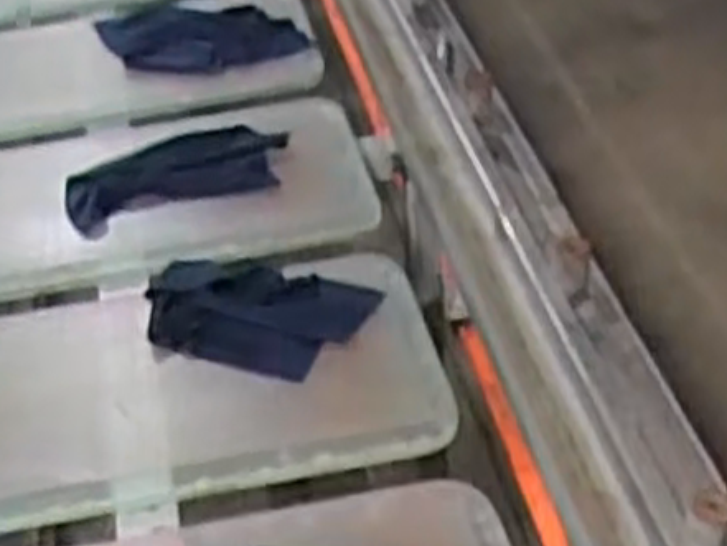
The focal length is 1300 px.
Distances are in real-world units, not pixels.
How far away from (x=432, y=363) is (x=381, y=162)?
0.32 m

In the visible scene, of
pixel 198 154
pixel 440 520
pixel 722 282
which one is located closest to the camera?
pixel 440 520

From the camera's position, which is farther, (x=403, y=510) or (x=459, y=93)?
(x=459, y=93)

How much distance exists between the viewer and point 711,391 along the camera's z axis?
183.0cm

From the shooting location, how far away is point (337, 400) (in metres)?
0.84

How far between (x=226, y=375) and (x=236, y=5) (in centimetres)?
47.3

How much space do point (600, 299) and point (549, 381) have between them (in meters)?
0.07

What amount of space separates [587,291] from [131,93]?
444 millimetres

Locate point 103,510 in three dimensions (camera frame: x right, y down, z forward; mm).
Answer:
(-160, 146, 795)

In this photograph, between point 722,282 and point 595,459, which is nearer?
point 595,459

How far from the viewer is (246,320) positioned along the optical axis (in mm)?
886

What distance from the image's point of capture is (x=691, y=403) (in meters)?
1.82

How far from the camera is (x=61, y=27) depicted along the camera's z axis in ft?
3.94

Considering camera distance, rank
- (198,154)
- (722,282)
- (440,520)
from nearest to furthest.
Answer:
(440,520) < (198,154) < (722,282)

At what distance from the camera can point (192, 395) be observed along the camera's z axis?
33.77 inches

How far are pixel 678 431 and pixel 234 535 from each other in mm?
270

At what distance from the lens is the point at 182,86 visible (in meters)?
1.12

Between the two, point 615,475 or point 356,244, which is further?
point 356,244

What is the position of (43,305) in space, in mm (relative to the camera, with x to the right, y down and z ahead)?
(-234, 24, 938)

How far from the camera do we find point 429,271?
120.4cm

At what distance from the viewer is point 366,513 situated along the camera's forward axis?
776 millimetres

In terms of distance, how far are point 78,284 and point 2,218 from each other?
98 millimetres

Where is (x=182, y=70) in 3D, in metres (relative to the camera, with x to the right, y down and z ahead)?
(-0.160, -0.179, 1.139)
